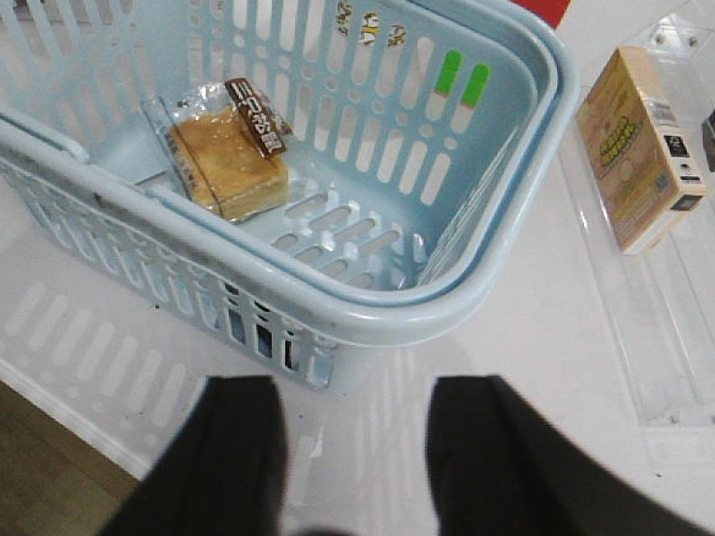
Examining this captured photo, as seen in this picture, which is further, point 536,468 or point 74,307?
point 74,307

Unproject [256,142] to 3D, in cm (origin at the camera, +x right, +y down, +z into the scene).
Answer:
(-7.2, -8.9, 42.7)

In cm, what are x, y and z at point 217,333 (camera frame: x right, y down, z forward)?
(-9.2, 4.3, 39.5)

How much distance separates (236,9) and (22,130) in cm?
22.4

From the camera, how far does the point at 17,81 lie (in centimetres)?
35.6

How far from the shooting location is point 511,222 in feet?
0.866

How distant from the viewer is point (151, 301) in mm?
414

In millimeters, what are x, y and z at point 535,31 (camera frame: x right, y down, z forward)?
(99, -131, 337)

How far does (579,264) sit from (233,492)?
46.0 centimetres

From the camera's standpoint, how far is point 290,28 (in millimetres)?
438

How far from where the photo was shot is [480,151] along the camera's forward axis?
15.50 inches

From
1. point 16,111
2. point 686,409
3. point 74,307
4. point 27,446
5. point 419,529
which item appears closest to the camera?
point 16,111

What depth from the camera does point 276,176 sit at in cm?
42.9

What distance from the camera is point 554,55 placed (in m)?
0.331

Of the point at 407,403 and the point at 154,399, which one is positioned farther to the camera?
the point at 407,403

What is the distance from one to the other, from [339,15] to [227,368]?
0.797ft

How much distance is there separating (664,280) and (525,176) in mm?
285

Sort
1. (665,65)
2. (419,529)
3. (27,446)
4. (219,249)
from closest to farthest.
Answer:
(219,249) < (419,529) < (665,65) < (27,446)

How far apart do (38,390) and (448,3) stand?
34.3 cm

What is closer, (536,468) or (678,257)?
(536,468)

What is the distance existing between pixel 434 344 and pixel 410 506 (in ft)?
0.368

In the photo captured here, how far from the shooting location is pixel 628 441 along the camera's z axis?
0.424 meters

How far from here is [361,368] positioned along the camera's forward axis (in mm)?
348
